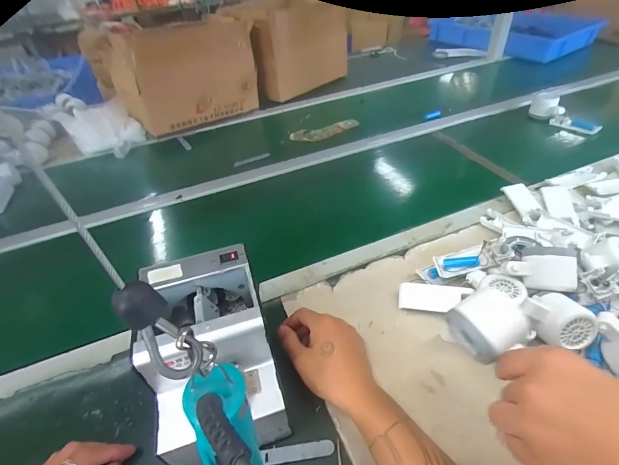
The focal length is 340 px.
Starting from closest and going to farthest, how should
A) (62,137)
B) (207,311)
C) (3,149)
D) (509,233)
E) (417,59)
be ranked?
(207,311)
(509,233)
(3,149)
(62,137)
(417,59)

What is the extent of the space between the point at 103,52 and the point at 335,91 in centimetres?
73.7

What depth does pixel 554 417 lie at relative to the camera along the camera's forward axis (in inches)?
8.82

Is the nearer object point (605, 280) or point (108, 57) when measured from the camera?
point (605, 280)

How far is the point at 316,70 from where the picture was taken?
1.192 metres

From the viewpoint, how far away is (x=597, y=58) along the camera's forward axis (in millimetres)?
1388

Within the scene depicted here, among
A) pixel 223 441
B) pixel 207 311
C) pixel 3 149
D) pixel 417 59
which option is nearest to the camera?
pixel 223 441

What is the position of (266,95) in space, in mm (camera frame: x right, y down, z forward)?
(-142, -449, 1113)

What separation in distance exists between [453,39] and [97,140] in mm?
1503

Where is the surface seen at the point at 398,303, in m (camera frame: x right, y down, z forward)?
(0.132, 0.105, 0.505)

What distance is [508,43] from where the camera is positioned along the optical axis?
1291 mm

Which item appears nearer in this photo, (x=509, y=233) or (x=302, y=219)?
(x=509, y=233)

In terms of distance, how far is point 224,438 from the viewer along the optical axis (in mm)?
123

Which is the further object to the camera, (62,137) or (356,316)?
(62,137)

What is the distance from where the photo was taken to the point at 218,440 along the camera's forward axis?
0.403 feet

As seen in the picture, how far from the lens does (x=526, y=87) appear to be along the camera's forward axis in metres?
1.372

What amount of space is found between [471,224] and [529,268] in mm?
188

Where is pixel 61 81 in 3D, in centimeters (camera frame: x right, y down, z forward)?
(-114.3, -69.6, 156.8)

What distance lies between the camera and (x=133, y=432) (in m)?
0.401

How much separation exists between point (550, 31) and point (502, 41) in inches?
13.20

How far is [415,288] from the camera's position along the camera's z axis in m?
0.501

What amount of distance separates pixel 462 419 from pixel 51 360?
0.536 meters

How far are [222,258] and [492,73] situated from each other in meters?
1.502
